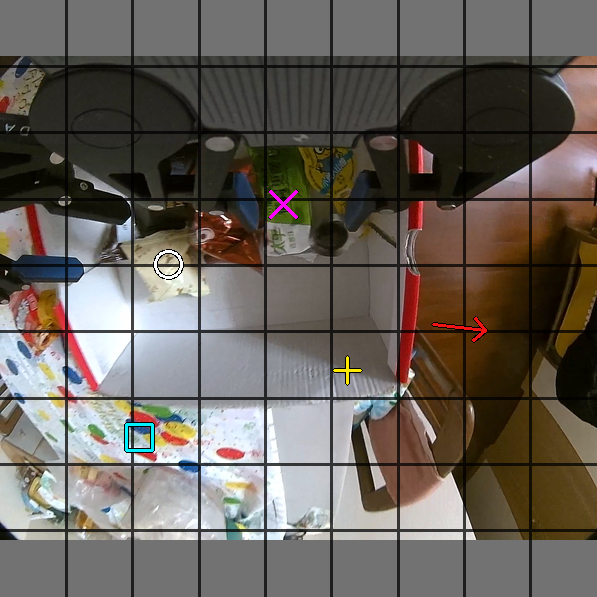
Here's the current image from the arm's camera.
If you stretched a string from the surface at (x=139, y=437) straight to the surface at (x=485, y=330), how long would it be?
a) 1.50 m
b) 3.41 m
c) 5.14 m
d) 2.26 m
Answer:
a) 1.50 m
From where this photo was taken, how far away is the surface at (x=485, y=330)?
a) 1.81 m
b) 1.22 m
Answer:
b) 1.22 m
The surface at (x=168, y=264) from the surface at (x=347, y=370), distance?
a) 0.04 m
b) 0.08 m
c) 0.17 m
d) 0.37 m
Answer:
c) 0.17 m
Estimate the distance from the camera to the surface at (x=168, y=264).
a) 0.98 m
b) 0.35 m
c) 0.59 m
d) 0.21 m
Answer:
d) 0.21 m
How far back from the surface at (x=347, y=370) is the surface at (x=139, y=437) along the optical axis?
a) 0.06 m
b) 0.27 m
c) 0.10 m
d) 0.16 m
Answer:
d) 0.16 m
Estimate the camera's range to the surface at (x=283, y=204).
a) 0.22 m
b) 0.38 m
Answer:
a) 0.22 m
